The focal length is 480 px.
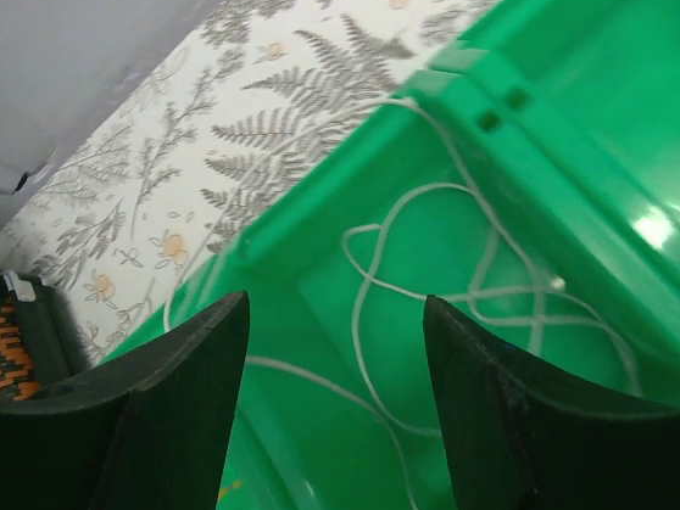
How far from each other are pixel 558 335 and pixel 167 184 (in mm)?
224

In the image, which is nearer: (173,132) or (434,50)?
(434,50)

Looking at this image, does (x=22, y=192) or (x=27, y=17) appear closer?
(x=27, y=17)

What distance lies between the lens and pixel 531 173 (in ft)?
0.424

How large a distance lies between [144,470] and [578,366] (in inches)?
6.52

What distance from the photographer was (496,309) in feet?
0.652

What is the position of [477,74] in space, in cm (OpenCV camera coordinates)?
(4.1, -5.4, 14.0)

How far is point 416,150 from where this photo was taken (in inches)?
7.82

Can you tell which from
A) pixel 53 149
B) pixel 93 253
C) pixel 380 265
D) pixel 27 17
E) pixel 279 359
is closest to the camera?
pixel 279 359

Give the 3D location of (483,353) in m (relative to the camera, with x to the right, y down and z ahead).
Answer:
(0.029, 0.020, 0.096)

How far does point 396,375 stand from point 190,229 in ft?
0.467

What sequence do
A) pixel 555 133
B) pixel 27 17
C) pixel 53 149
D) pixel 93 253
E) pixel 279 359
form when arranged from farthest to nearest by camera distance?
pixel 53 149
pixel 93 253
pixel 27 17
pixel 279 359
pixel 555 133

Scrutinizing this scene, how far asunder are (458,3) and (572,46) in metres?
0.060

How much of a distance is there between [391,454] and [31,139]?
11.71 inches

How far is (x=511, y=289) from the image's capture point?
19.7 centimetres

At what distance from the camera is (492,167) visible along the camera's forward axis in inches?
5.49

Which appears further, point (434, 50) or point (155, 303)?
point (155, 303)

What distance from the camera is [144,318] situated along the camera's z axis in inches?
10.88

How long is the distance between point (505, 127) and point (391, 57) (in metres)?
0.123

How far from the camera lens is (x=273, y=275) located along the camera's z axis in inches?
8.62

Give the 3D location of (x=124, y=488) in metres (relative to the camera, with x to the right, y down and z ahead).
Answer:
(-0.031, 0.033, 0.068)

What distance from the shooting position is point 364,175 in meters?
0.197

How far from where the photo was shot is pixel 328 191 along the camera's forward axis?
19.5 centimetres
